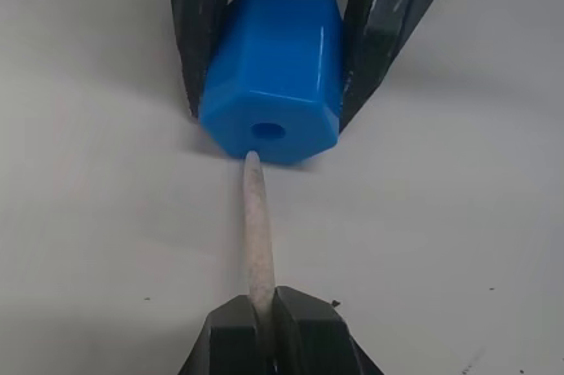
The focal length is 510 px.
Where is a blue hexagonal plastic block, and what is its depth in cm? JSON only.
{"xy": [272, 100], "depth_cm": 10.1}
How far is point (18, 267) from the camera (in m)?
0.11
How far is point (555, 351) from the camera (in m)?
0.12
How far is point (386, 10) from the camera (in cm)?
10.1
